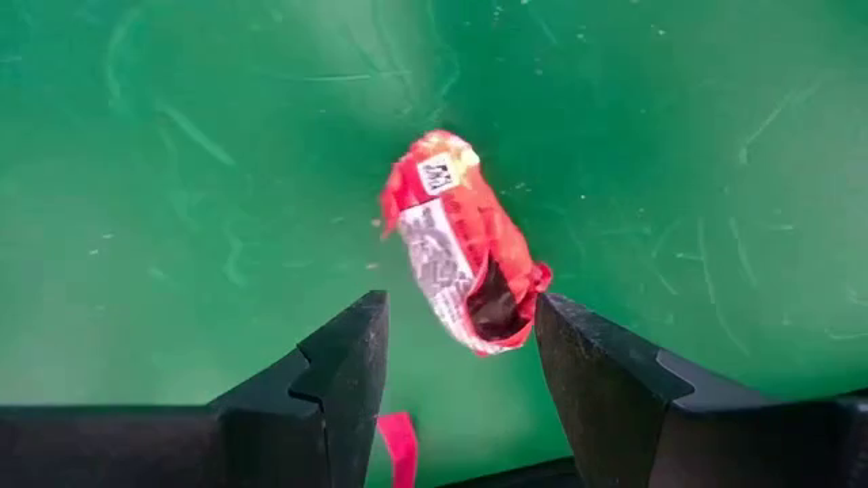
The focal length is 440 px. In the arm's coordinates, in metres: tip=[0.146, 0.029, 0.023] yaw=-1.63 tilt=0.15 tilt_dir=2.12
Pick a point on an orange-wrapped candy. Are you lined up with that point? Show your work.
Orange-wrapped candy: at (480, 278)
Spot straight below the gripper: (477, 294)
Offset right in the picture ≈ 0.001 m
Offset up in the picture ≈ 0.005 m
Picture right, in the arm's axes = (cos(yaw), sin(yaw)) = (cos(-1.63), sin(-1.63)) = (-0.059, -0.998)
Picture up, in the arm's axes = (-sin(yaw), cos(yaw)) = (0.998, -0.059)
Move = offset right * picture right + offset up * picture up = 0.001 * (-0.059, -0.998) + 0.005 * (0.998, -0.059) = (0.005, -0.001) m
Goal = tip + move = (0.146, 0.029) + (0.005, -0.001) = (0.151, 0.028) m
Length of the move = sqrt(0.005^2 + (-0.001)^2) = 0.005 m
Lined up (within 0.02 m)? 0.005 < 0.02, so yes
